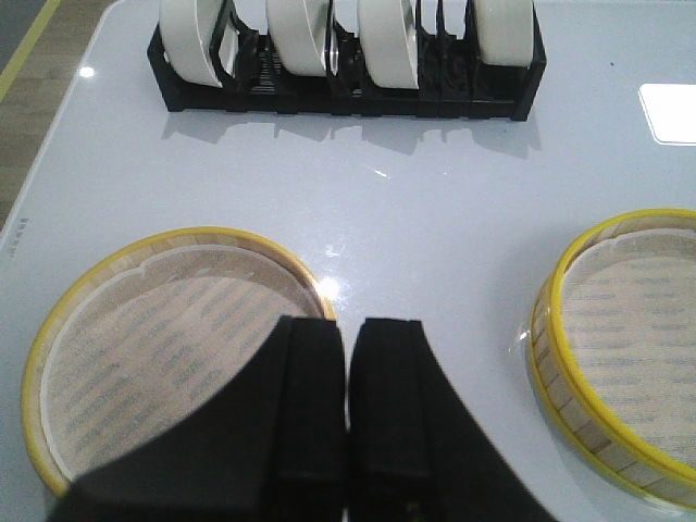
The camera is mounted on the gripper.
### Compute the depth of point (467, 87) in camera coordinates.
59.2 centimeters

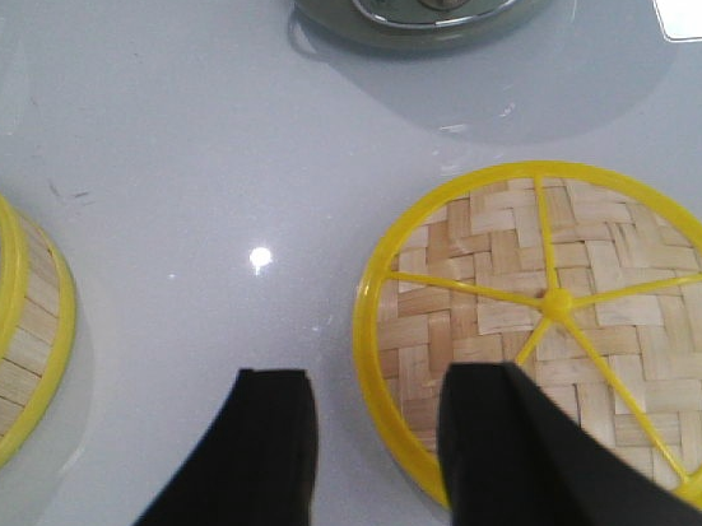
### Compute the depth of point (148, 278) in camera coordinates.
41.4 centimeters

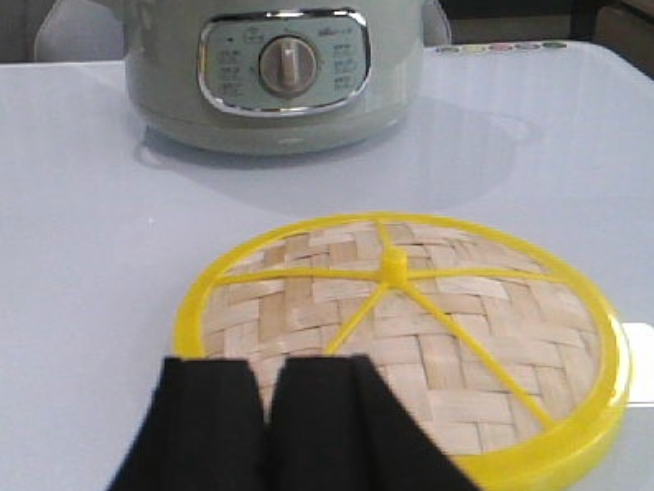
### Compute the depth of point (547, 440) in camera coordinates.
33.9 centimeters

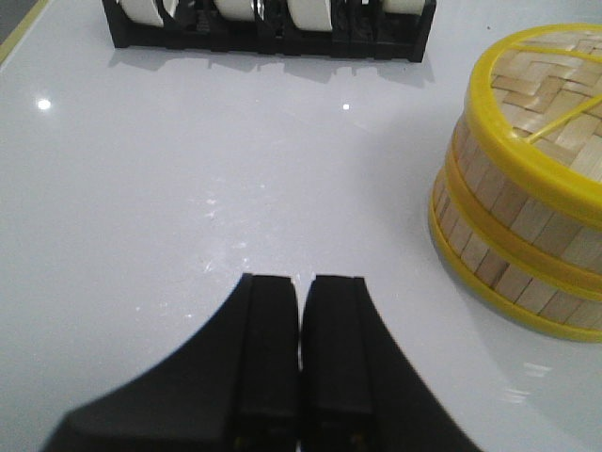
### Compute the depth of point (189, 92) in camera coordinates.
55.1 centimeters

